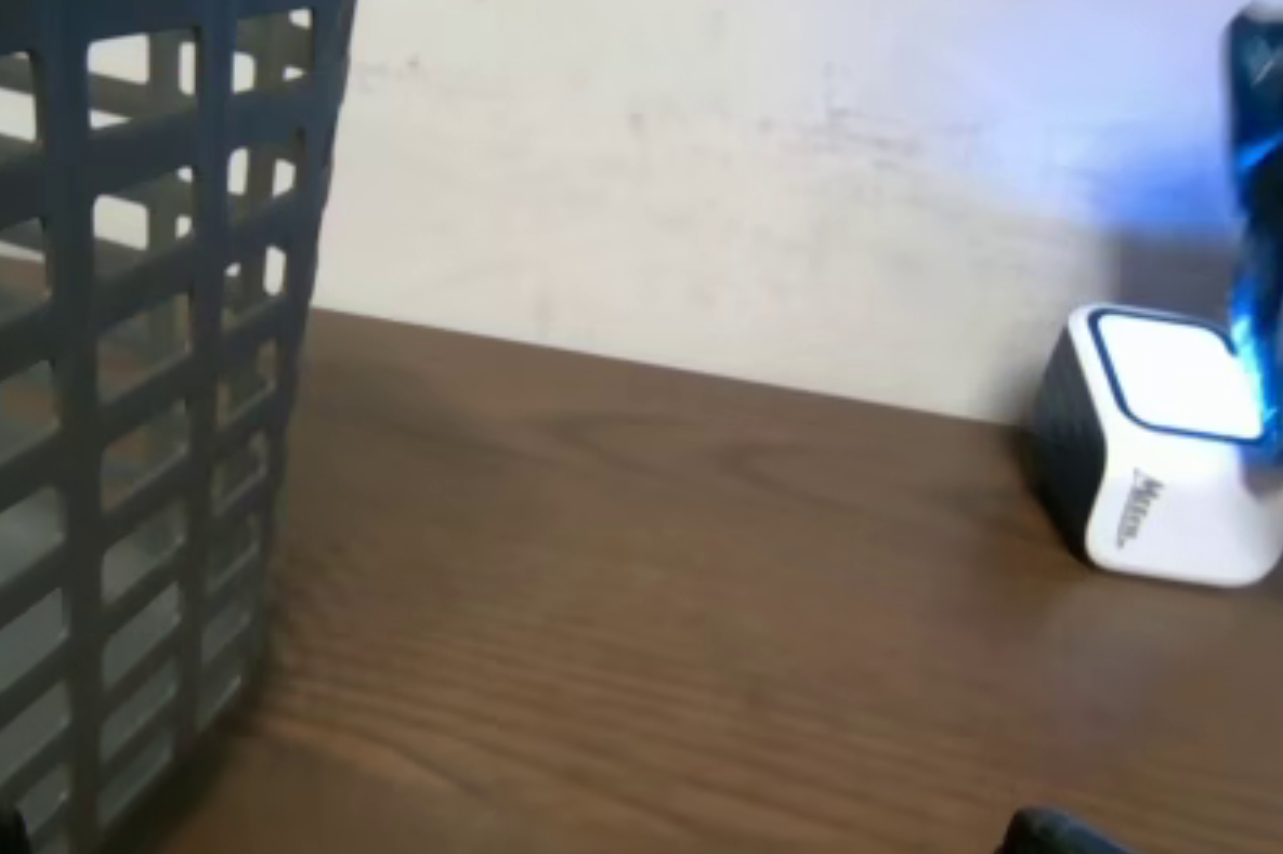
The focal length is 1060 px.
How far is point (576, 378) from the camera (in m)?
0.59
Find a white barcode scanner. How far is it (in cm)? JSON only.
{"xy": [1170, 508], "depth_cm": 45.8}
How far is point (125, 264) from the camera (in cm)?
16.9
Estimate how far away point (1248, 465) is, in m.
0.45
